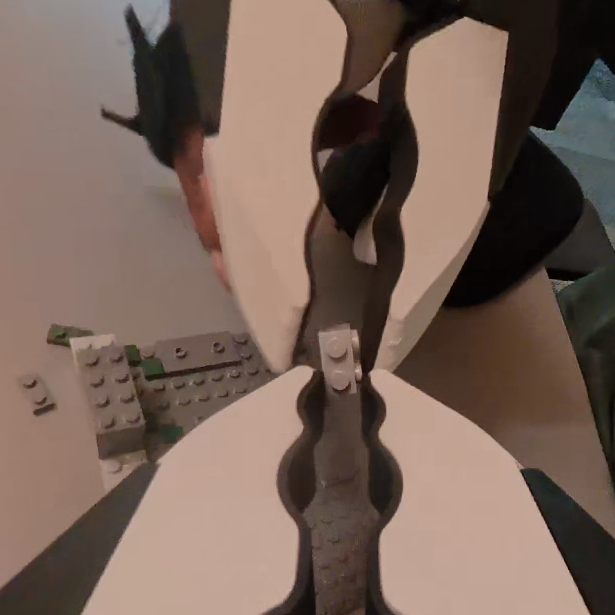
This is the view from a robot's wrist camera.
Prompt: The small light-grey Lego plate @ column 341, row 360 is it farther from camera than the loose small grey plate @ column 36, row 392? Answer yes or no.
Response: No.

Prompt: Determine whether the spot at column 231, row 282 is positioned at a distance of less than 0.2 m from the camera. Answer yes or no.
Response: Yes.

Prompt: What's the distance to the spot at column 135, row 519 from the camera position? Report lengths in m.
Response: Around 0.080 m.

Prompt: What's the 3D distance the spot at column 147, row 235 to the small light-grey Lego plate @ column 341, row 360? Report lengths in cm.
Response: Around 17.2 cm.

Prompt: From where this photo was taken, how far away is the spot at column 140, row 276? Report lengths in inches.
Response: Around 10.5 in.

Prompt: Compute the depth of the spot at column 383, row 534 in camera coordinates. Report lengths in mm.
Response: Around 76 mm.

